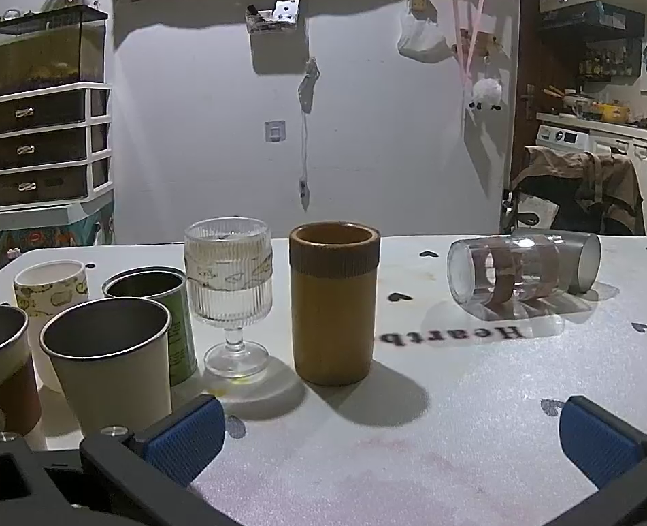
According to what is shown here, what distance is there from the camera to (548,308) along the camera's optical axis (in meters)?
0.542

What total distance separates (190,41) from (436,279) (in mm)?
991

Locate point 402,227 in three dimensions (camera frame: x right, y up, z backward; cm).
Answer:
(22.2, 9.9, -142.7)

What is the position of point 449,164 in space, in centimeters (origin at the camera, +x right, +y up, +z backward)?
(34.7, 27.7, -137.4)

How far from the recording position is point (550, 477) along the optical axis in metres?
0.287

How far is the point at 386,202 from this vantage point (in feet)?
4.603

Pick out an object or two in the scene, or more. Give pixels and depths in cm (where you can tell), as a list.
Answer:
- green tin (179,334)
- white table (461,431): 34.3 cm
- grey cup (580,261): 55.6 cm
- ribbed stem glass (230,295)
- brown cylinder cup (333,302): 38.8 cm
- patterned mug (50,285): 35.2 cm

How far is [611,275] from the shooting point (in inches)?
25.20

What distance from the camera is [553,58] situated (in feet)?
10.365

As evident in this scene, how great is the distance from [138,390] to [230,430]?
10.6 centimetres

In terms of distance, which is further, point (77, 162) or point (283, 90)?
point (283, 90)

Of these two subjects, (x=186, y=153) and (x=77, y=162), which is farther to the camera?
(x=186, y=153)

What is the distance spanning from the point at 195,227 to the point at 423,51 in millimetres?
1069

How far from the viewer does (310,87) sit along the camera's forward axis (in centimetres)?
129.5

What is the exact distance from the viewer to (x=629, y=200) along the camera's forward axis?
4.457 feet

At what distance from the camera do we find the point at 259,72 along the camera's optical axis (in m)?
1.274

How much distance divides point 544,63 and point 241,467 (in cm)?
362.3

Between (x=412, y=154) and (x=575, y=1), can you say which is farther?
(x=575, y=1)
